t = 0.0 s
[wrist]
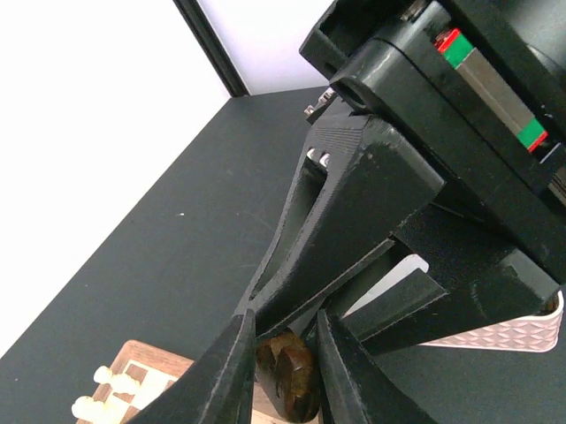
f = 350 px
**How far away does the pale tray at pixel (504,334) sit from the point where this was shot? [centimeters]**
~21.8 cm

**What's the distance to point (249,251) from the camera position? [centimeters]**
~41.2 cm

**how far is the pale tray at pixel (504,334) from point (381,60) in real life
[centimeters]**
~22.4 cm

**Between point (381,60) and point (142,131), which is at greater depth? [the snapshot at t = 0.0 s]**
Point (142,131)

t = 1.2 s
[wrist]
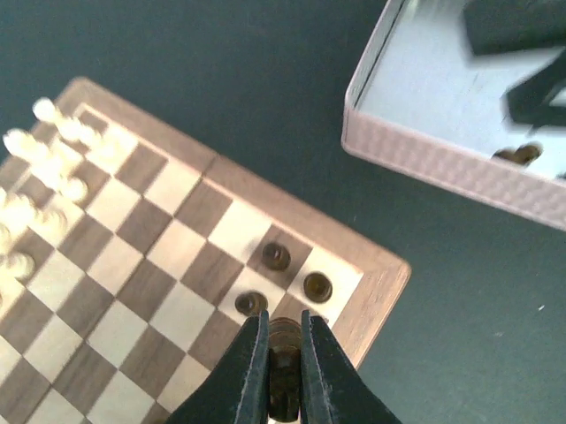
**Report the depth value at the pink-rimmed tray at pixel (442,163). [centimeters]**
~20.9 cm

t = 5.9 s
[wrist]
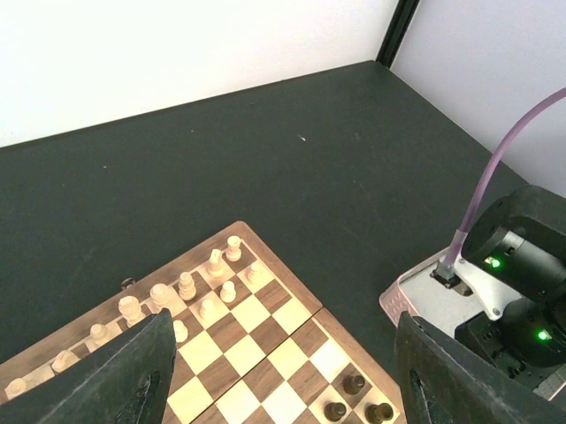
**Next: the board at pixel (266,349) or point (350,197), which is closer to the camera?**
The board at pixel (266,349)

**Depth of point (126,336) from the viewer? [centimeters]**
~7.5 cm

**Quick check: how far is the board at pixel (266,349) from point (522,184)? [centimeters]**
~53.0 cm

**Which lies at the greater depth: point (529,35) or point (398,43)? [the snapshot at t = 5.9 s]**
Point (398,43)

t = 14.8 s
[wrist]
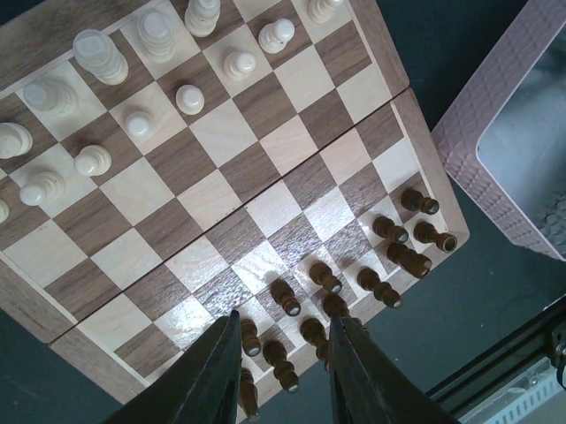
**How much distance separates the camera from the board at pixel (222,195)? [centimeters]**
~21.8 cm

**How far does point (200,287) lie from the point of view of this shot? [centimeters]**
~22.8 cm

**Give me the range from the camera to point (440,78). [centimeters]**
~27.5 cm

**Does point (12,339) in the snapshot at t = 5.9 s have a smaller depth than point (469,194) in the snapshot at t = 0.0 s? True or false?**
False

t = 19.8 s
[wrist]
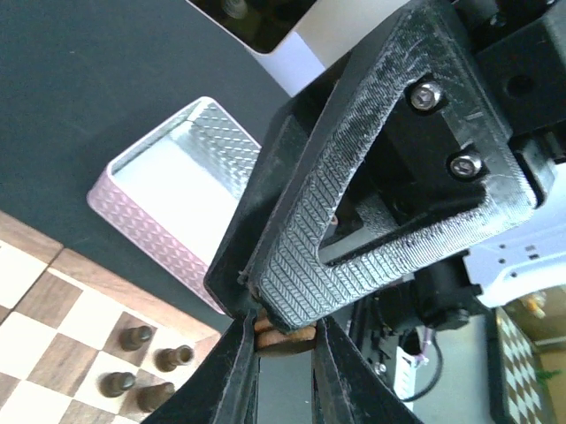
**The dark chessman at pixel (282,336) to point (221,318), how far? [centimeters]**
~27.4 cm

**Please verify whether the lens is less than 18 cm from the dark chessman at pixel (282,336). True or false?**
True

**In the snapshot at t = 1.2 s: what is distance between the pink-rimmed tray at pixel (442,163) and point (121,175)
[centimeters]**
~21.1 cm

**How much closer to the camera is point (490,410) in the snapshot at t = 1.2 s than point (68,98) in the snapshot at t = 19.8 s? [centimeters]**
13.2 cm

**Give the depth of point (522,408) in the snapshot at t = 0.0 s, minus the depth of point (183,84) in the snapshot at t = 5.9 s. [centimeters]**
-36.1 cm

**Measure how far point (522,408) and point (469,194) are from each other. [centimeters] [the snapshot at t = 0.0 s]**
~21.5 cm

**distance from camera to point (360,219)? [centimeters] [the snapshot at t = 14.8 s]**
~25.5 cm

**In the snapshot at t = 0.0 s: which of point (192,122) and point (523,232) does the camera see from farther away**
Point (192,122)

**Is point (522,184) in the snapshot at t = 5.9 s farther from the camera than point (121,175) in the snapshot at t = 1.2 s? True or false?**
True

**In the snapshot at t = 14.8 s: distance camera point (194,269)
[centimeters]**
~22.4 cm

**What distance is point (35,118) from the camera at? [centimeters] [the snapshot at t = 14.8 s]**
~17.7 cm

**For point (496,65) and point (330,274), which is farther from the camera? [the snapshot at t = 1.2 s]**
Point (496,65)

